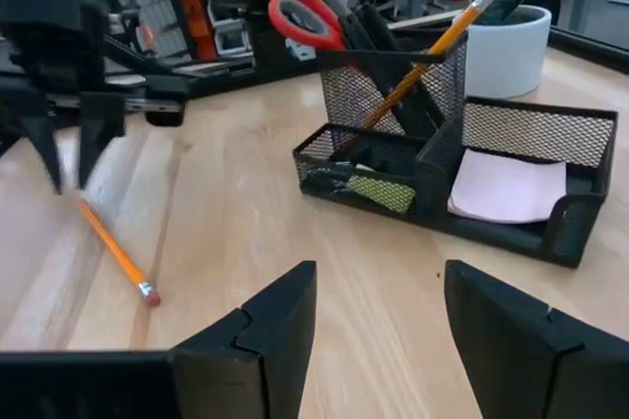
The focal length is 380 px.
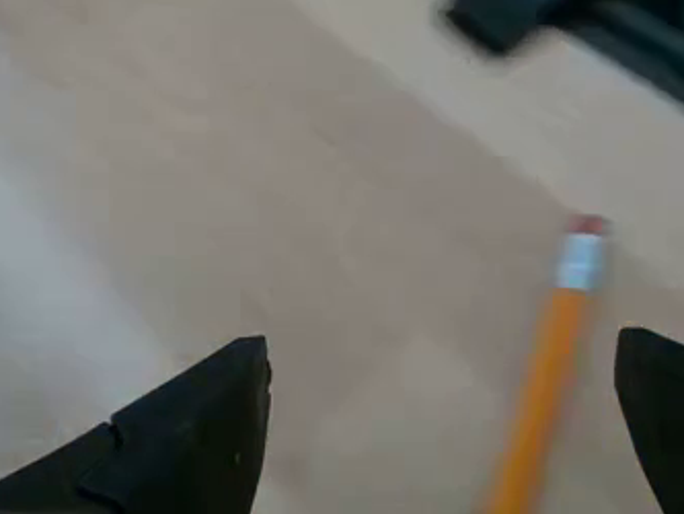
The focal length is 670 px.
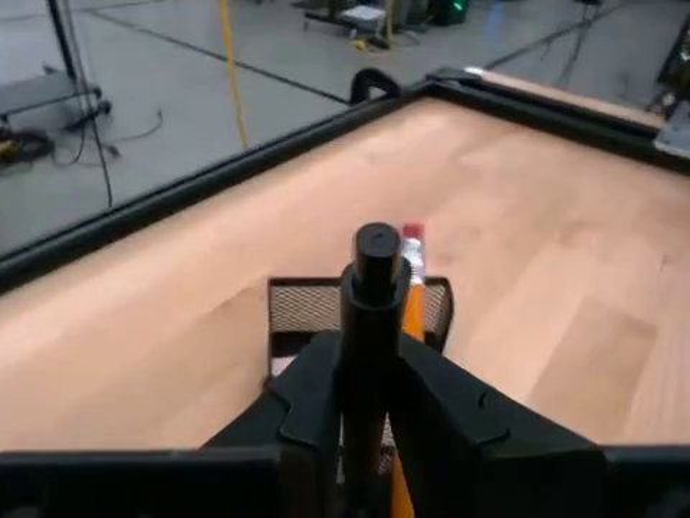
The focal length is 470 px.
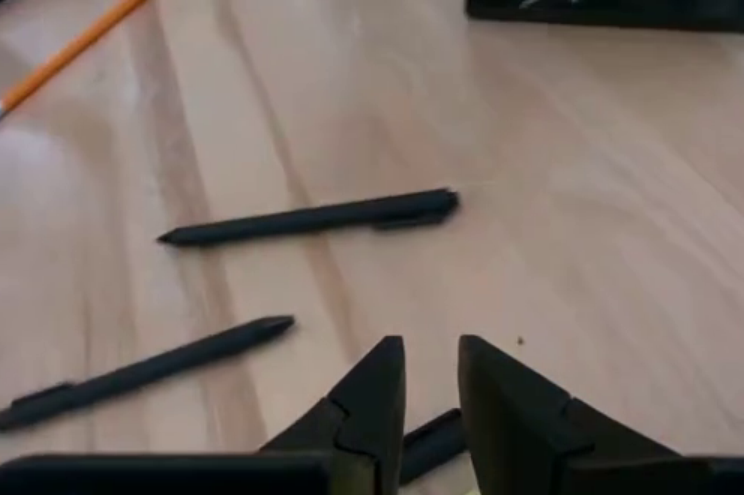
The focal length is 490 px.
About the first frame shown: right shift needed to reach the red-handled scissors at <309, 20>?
No.

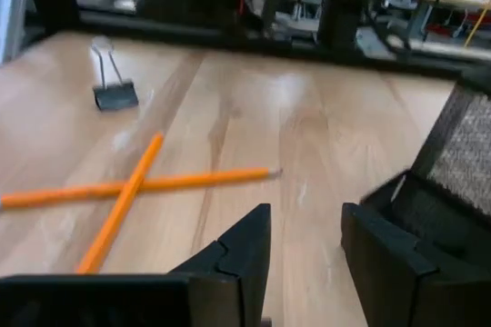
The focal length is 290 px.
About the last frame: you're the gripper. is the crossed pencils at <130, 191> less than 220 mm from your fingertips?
Yes.

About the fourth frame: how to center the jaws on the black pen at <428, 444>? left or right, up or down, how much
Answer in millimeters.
5 mm to the right / 54 mm down.

